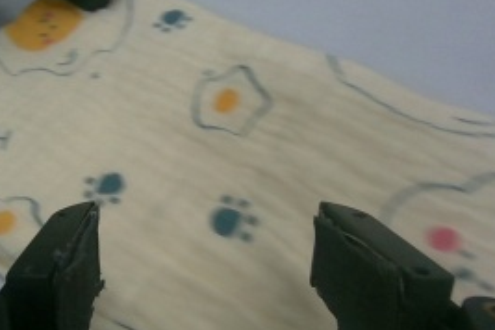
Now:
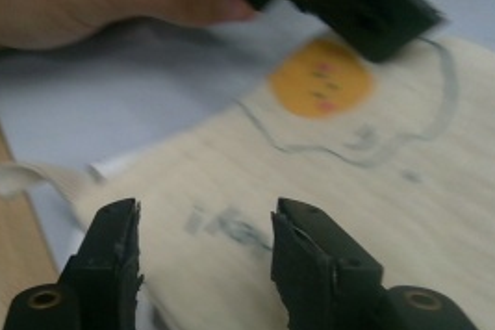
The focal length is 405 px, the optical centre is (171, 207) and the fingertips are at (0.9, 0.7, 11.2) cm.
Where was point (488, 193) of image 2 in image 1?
[139, 76]
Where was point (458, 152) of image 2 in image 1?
[126, 55]
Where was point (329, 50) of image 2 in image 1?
[50, 4]
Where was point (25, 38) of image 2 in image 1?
out of view
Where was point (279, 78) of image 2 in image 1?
[14, 27]
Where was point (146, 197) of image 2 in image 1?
out of view
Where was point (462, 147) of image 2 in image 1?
[129, 51]
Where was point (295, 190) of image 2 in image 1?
[18, 97]
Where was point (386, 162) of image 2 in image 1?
[82, 69]
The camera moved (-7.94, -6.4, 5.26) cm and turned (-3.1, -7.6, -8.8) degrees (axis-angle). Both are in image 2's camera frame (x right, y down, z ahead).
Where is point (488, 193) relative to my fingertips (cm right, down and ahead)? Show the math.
In image 1: (139, 76)
Lens distortion: small
Without the rotation = (139, 76) rotated by (3.1, 7.6, 8.8) degrees = (215, 52)
Shift in x = 215 − 488 = -273 px
Pixels from centre = 215 − 171 = 44 px
Depth = (focal length × move right − pixels from centre × move ahead) / shift = (405 × (-7.94) − 44 × 5.26) / (-273) = (-3215.7 − 231.44) / (-273) = -3447.14 / (-273) = 12.6 cm
Right of the camera = (x − centre x) × depth / focal length = (488 − 171) × 12.6 / 405 = 9.9 cm
Down from the camera = (y − centre y) × depth / focal length = (193 − 207) × 12.6 / 405 = -0.4 cm
From the fingertips = (right, down, depth) − fingertips = (9.9, -0.4, 12.6) − (0.9, 0.7, 11.2) = (9.0, -1.1, 1.4) cm
Between the fingers? no
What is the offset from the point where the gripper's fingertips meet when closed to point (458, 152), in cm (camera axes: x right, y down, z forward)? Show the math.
In image 1: (126, 55)
Lens distortion: small
Without the rotation = (126, 55) rotated by (3.1, 7.6, 8.8) degrees = (205, 29)
Shift in x = 205 − 458 = -253 px
Pixels from centre = 205 − 171 = 34 px
Depth = (focal length × move right − pixels from centre × move ahead) / shift = (405 × (-7.94) − 34 × 5.26) / (-253) = (-3215.7 − 178.84) / (-253) = -3394.54 / (-253) = 13.4 cm
Right of the camera = (x − centre x) × depth / focal length = (458 − 171) × 13.4 / 405 = 9.5 cm
Down from the camera = (y − centre y) × depth / focal length = (152 − 207) × 13.4 / 405 = -1.8 cm
From the fingertips = (right, down, depth) − fingertips = (9.5, -1.8, 13.4) − (0.9, 0.7, 11.2) = (8.6, -2.5, 2.2) cm
Between the fingers? no
